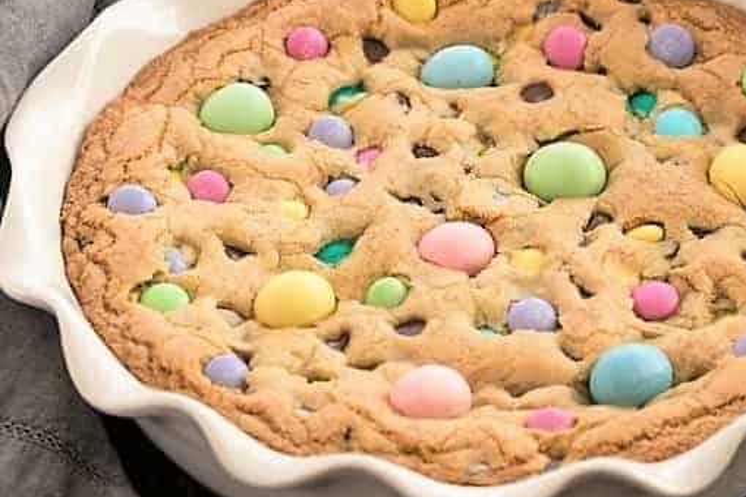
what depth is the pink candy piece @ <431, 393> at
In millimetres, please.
784 millimetres

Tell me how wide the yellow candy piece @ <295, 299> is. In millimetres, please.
22 millimetres

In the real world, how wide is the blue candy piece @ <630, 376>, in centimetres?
2.2 centimetres

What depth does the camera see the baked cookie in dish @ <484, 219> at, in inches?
33.2 inches

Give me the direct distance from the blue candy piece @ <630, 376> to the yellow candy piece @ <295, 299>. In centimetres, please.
9.7 centimetres

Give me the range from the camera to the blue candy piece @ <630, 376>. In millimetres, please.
786 millimetres

